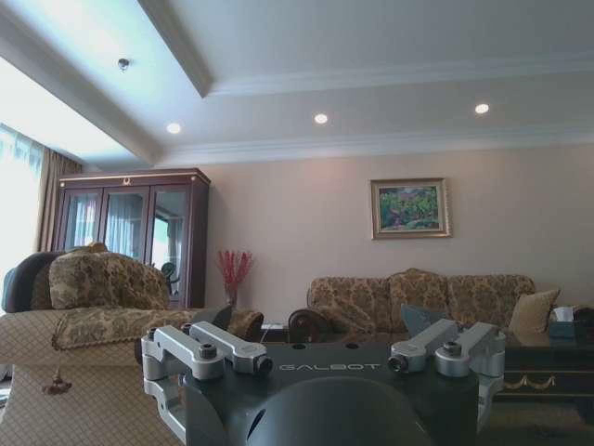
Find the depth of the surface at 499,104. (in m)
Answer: 3.349
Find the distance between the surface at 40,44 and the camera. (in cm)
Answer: 250.8
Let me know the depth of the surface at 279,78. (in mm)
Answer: 3082
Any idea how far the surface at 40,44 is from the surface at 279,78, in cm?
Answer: 172.9
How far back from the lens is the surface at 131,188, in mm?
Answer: 3667
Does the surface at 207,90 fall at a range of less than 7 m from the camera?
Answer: yes
